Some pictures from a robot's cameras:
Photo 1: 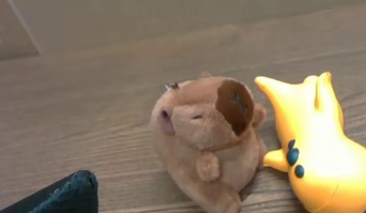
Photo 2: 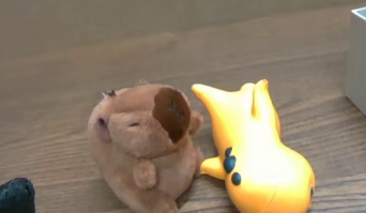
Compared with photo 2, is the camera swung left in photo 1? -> Yes.
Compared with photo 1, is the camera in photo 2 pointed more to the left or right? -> Right.
